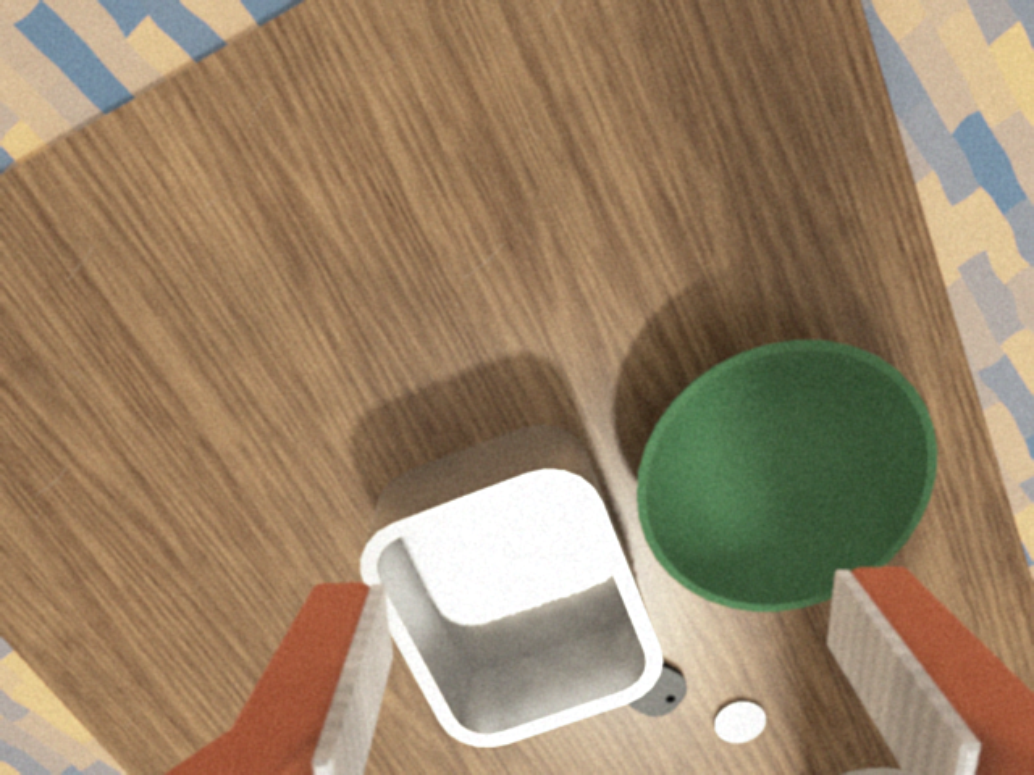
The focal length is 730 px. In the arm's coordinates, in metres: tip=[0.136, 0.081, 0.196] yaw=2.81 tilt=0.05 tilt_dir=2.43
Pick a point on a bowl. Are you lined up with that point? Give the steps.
Bowl: pixel (786, 473)
Where the gripper would land: (539, 335)
Offset right in the picture: about 0.084 m
Offset up in the picture: about -0.053 m
Picture right, in the arm's axes = (cos(yaw), sin(yaw)) = (cos(2.81), sin(2.81)) = (-0.946, 0.326)
Picture up, in the arm's axes = (-sin(yaw), cos(yaw)) = (-0.326, -0.946)
Move = offset right * picture right + offset up * picture up = 0.084 * (-0.946, 0.326) + (-0.053) * (-0.326, -0.946) = (-0.062, 0.078) m
Target = tip + move = (0.136, 0.081) + (-0.062, 0.078) = (0.074, 0.159) m
Length of the move = sqrt((-0.062)^2 + 0.078^2) = 0.100 m
Lined up (within 0.02 m)? 0.100 >= 0.02, so no
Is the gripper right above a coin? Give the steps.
Coin: pixel (739, 720)
Where the gripper would land: (539, 335)
Offset right in the picture: about 0.075 m
Offset up in the picture: about -0.163 m
Picture right, in the arm's axes = (cos(yaw), sin(yaw)) = (cos(2.81), sin(2.81)) = (-0.946, 0.326)
Picture up, in the arm's axes = (-sin(yaw), cos(yaw)) = (-0.326, -0.946)
Move = offset right * picture right + offset up * picture up = 0.075 * (-0.946, 0.326) + (-0.163) * (-0.326, -0.946) = (-0.018, 0.179) m
Target = tip + move = (0.136, 0.081) + (-0.018, 0.179) = (0.118, 0.260) m
Length of the move = sqrt((-0.018)^2 + 0.179^2) = 0.180 m
Lined up (within 0.02 m)? 0.180 >= 0.02, so no
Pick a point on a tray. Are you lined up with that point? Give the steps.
Tray: pixel (511, 588)
Where the gripper would land: (539, 335)
Offset right in the picture: about -0.013 m
Offset up in the picture: about -0.094 m
Picture right, in the arm's axes = (cos(yaw), sin(yaw)) = (cos(2.81), sin(2.81)) = (-0.946, 0.326)
Picture up, in the arm's axes = (-sin(yaw), cos(yaw)) = (-0.326, -0.946)
Move = offset right * picture right + offset up * picture up = -0.013 * (-0.946, 0.326) + (-0.094) * (-0.326, -0.946) = (0.043, 0.085) m
Target = tip + move = (0.136, 0.081) + (0.043, 0.085) = (0.179, 0.166) m
Length of the move = sqrt(0.043^2 + 0.085^2) = 0.095 m
Lined up (within 0.02 m)? 0.095 >= 0.02, so no
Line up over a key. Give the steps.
Key: pixel (663, 693)
Where the gripper would land: (539, 335)
Offset right in the picture: about 0.044 m
Offset up in the picture: about -0.146 m
Picture right, in the arm's axes = (cos(yaw), sin(yaw)) = (cos(2.81), sin(2.81)) = (-0.946, 0.326)
Picture up, in the arm's axes = (-sin(yaw), cos(yaw)) = (-0.326, -0.946)
Move = offset right * picture right + offset up * picture up = 0.044 * (-0.946, 0.326) + (-0.146) * (-0.326, -0.946) = (0.006, 0.152) m
Target = tip + move = (0.136, 0.081) + (0.006, 0.152) = (0.142, 0.233) m
Length of the move = sqrt(0.006^2 + 0.152^2) = 0.152 m
Already lined up (within 0.02 m)? 0.152 >= 0.02, so no
